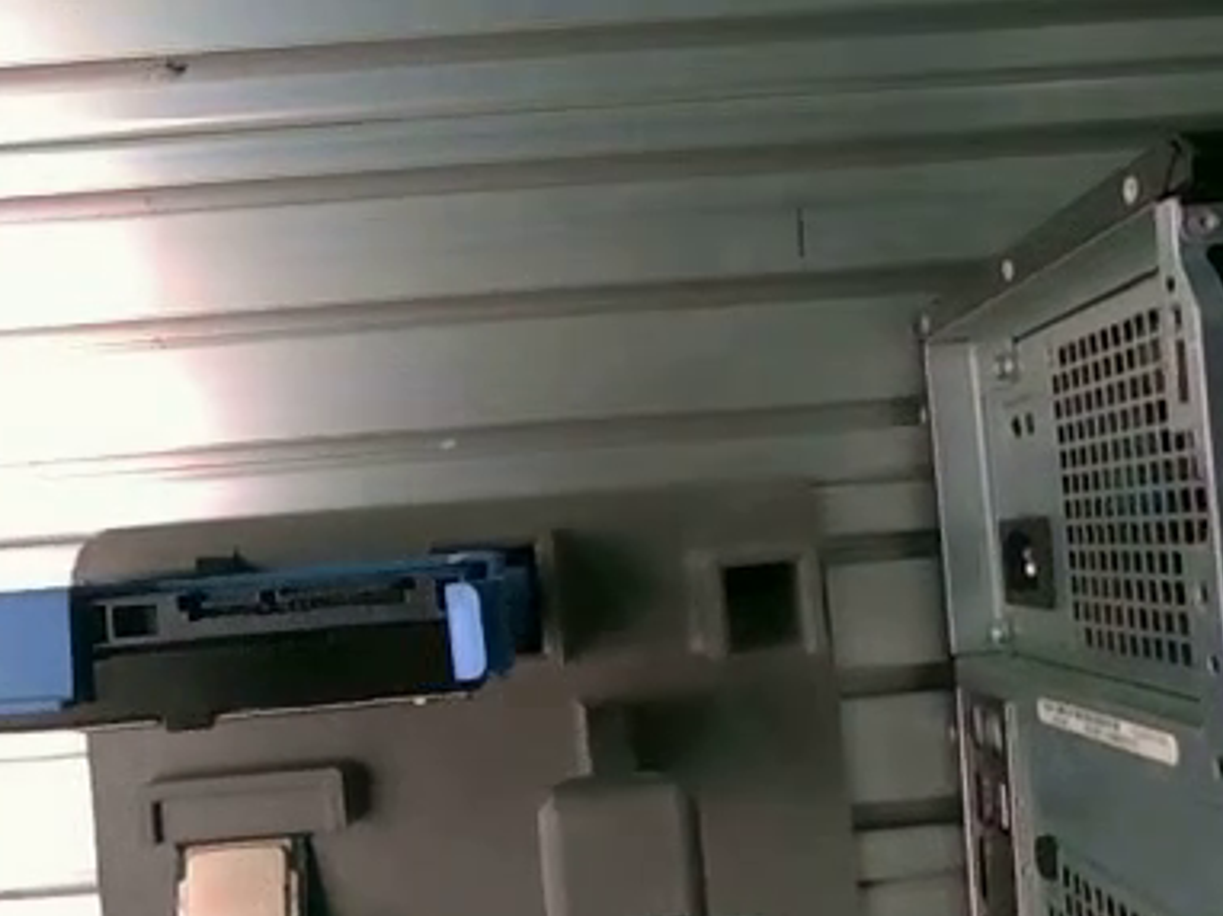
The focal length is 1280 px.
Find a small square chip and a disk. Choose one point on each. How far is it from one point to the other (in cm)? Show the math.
Small square chip: pixel (241, 901), depth ~ 35.5 cm
Disk: pixel (219, 638), depth ~ 22.1 cm
Gap in the image plane ~ 9.6 cm
Depth gap = 35.5 - 22.1 = 13.4 cm
Total distance = sqrt(gap in the image plane**2 + depth gap**2) = sqrt(9.6**2 + 13.4**2) = 16.5 cm
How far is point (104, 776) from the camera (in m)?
0.365
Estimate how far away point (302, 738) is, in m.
0.365
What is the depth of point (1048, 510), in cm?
32.5
